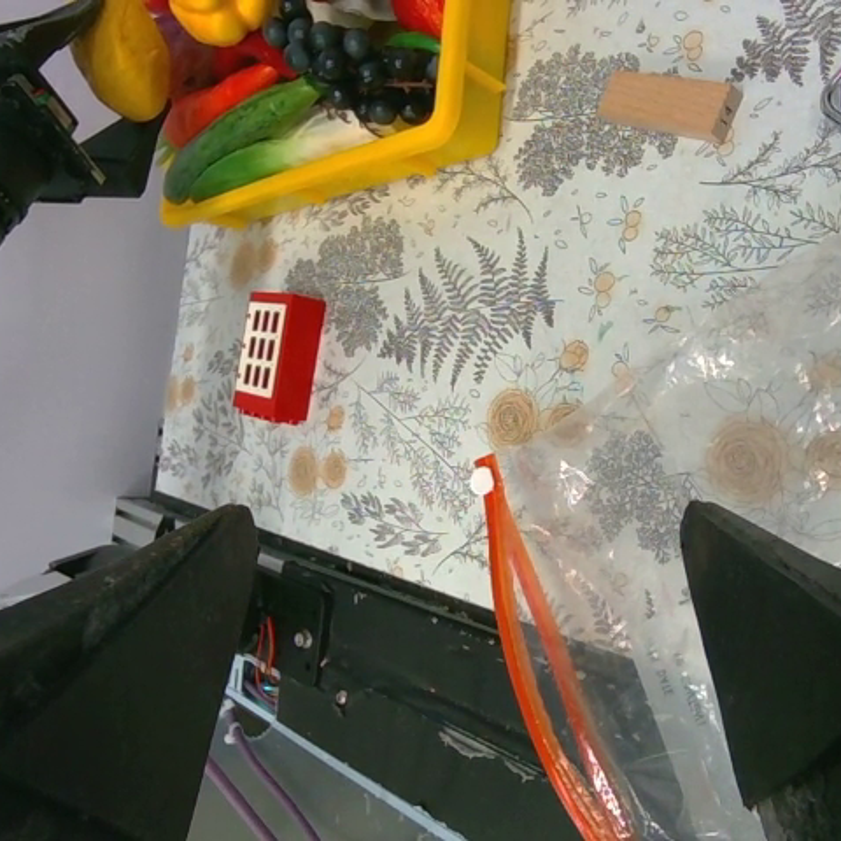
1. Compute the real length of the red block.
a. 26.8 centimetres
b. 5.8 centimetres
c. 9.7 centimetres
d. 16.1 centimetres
c
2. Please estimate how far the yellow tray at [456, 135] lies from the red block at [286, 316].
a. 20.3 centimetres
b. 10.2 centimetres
a
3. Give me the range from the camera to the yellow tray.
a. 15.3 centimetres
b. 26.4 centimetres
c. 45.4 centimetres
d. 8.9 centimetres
c
